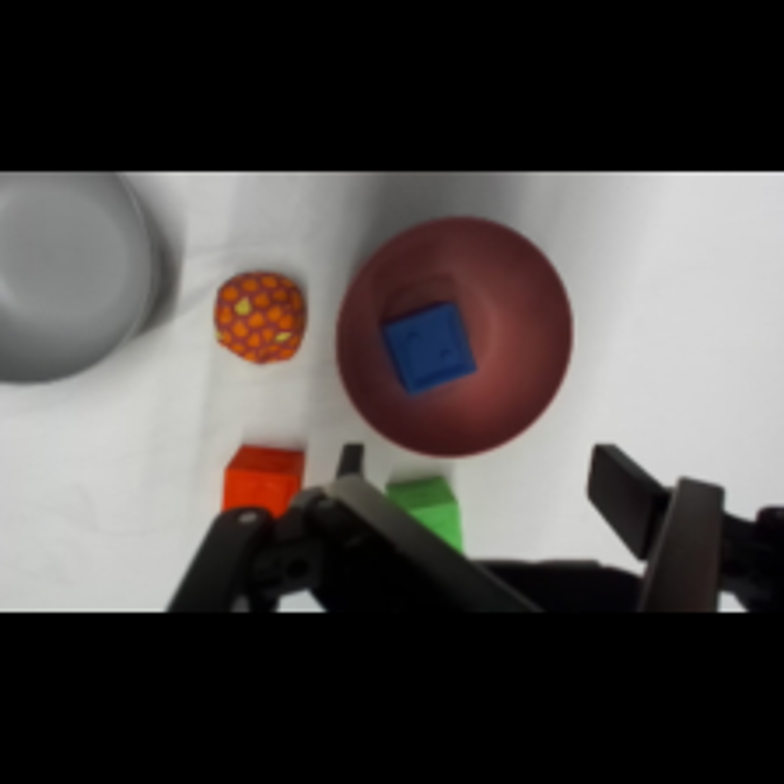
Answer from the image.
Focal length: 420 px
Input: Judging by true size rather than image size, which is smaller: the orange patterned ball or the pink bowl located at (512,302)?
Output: The orange patterned ball.
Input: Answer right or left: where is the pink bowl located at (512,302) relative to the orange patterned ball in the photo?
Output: Right.
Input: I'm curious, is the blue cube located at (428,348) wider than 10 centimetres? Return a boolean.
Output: False
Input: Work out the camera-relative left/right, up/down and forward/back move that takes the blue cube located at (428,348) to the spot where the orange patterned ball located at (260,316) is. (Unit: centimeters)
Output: Left: 11.8 centimetres, up: 1.7 centimetres, back: 3.9 centimetres.
